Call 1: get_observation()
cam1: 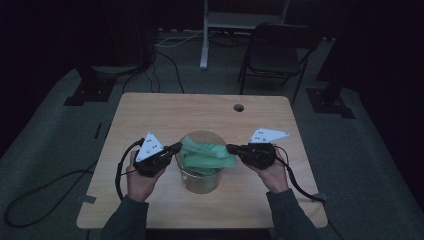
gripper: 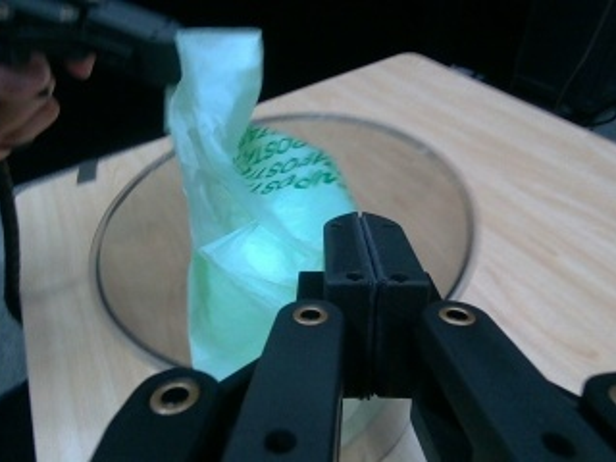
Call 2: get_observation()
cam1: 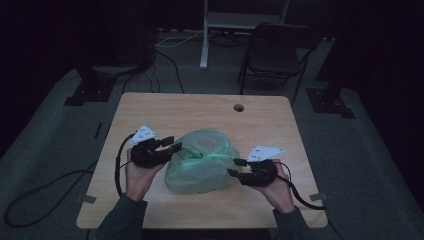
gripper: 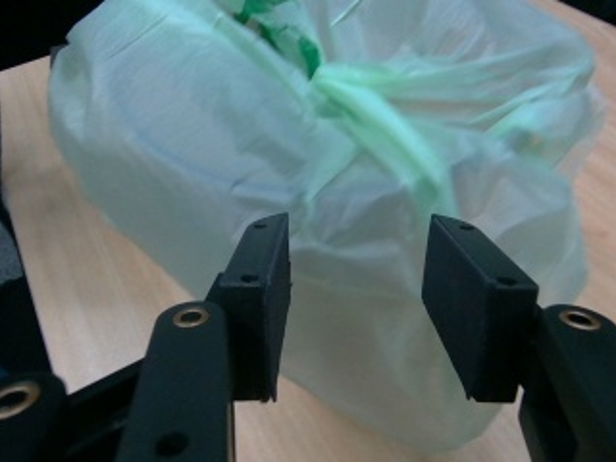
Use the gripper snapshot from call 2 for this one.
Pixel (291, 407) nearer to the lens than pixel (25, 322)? Yep.
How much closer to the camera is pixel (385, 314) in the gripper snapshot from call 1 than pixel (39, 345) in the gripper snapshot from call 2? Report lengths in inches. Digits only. 9
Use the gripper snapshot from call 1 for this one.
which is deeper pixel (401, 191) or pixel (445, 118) pixel (445, 118)
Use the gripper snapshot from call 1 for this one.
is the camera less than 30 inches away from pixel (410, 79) Yep.
